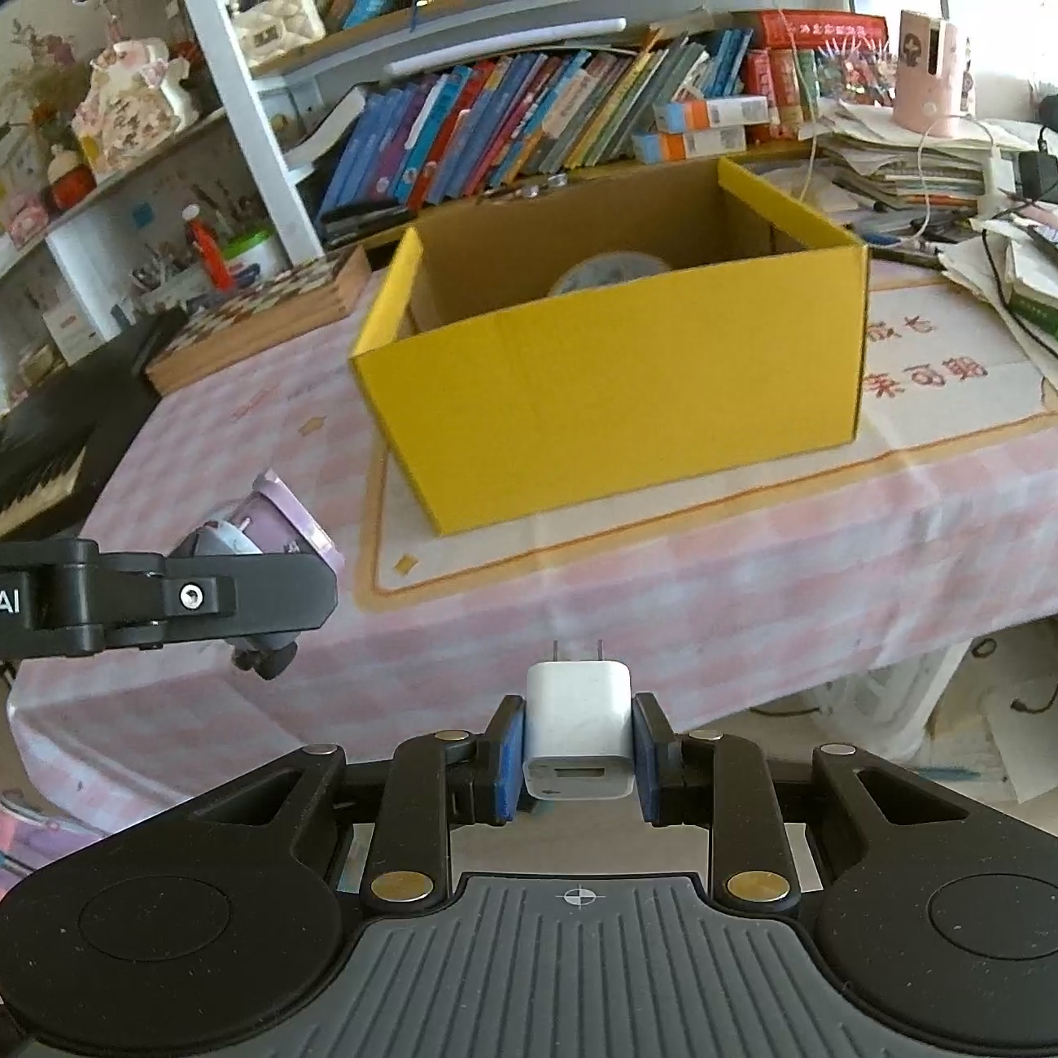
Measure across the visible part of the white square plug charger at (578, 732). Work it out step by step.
Actual size ≈ 2.9 cm
Endpoints: (578, 661), (578, 800)
Size in the image = 800 − 661 = 139 px
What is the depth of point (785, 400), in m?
0.279
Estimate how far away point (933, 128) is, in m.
0.481
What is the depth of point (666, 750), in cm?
9.4
